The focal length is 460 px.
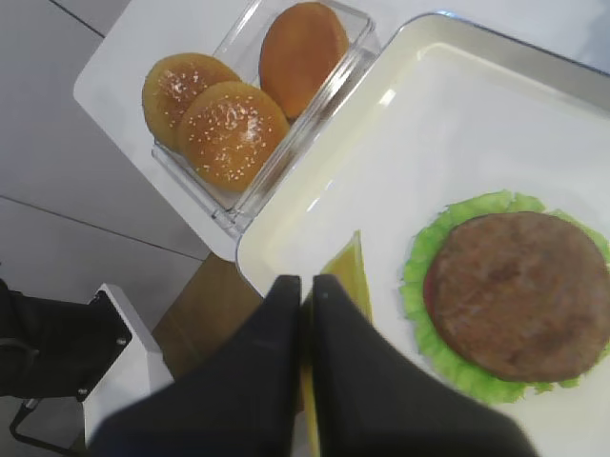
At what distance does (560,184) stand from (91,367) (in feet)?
1.409

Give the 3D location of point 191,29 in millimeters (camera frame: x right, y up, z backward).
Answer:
(-137, 218, -551)

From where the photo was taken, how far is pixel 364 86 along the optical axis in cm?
36.8

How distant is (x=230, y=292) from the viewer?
1431 millimetres

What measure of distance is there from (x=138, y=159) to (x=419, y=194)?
33.0cm

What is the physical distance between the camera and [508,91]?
33.0 centimetres

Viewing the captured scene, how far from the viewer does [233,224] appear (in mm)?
364

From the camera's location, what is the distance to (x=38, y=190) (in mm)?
998

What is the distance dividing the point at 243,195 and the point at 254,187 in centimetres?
1.0

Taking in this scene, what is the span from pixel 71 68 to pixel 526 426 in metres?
0.935

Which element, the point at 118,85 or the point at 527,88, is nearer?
the point at 527,88

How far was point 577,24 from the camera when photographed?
0.322 m

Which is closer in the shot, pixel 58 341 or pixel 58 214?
pixel 58 341

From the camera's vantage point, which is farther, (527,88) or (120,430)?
(527,88)

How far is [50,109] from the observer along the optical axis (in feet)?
2.994

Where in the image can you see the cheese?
[349, 269]

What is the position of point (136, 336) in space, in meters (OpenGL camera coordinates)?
(-0.168, -0.120, -0.460)

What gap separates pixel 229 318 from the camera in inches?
55.37
